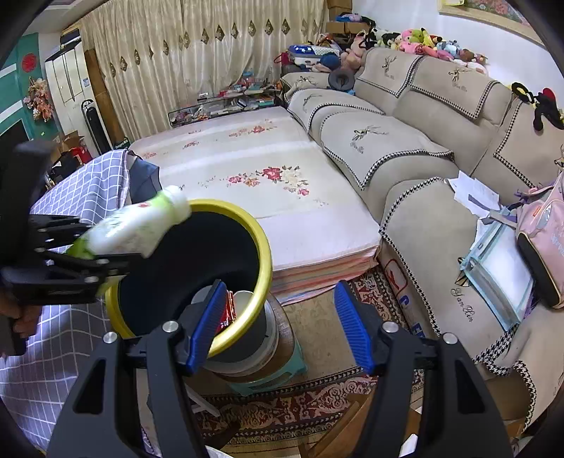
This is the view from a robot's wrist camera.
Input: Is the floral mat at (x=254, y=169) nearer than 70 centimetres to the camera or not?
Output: no
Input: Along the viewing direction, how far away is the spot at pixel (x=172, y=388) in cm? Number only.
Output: 4.4
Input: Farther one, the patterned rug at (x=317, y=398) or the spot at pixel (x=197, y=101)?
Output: spot at pixel (x=197, y=101)
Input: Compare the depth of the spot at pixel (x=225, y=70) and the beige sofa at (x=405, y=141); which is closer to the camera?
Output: beige sofa at (x=405, y=141)
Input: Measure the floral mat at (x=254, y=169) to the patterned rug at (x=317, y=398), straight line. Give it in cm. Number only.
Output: 117.8
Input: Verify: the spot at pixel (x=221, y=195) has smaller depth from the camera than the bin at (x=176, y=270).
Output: no
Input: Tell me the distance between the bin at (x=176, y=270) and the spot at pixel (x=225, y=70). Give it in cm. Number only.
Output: 264.8
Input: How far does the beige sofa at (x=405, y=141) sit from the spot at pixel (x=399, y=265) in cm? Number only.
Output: 55.9
